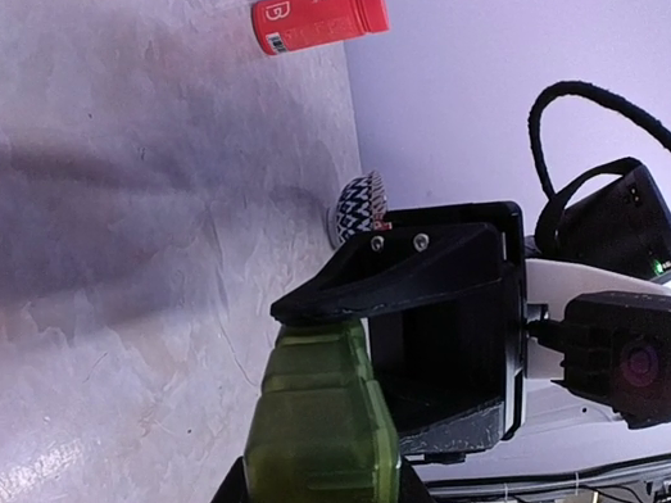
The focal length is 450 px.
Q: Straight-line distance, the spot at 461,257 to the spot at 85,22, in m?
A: ~0.179 m
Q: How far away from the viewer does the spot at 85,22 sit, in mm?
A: 157 mm.
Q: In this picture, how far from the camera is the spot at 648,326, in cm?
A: Around 10.8 cm.
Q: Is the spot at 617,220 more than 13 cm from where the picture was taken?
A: Yes
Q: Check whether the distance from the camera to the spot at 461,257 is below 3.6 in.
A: No
